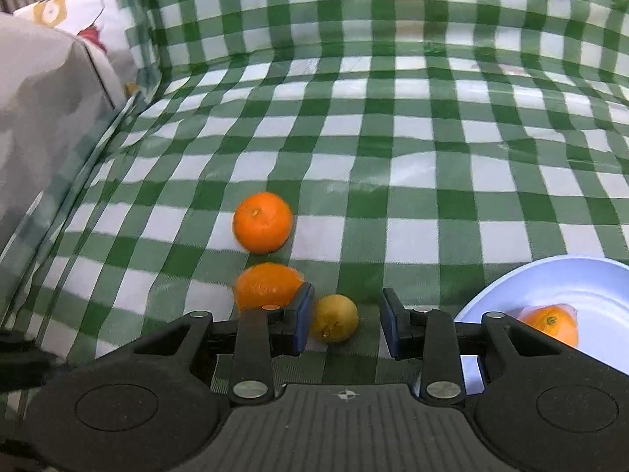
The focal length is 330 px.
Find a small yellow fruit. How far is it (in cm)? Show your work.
Pixel: (333, 317)
Endpoints: (330, 343), (341, 294)
Apparent size = √((341 − 330)² + (343 − 294)²) = 50 px
Actual size ≈ 2.7 cm
Depth = focal length × actual size / apparent size = 330 × 2.7 / 50 = 17.8 cm
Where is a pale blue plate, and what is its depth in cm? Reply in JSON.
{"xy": [613, 278], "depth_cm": 14.7}
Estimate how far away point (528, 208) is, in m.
0.208
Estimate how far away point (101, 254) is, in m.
0.210
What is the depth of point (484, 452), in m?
0.037
